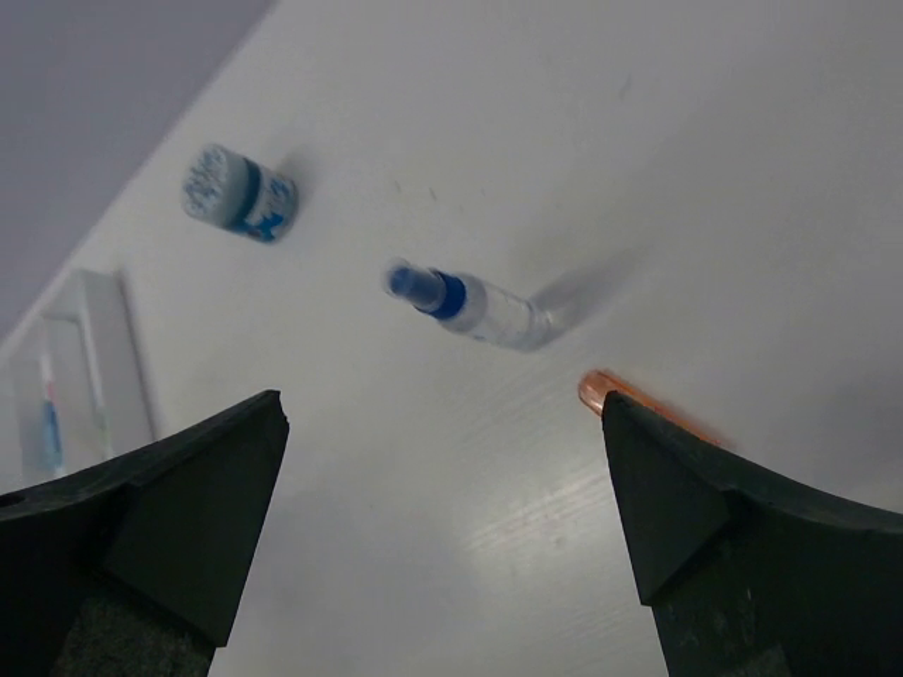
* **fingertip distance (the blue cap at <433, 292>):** 11.2 cm
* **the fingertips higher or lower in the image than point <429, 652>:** higher
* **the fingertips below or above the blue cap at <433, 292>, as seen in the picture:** below
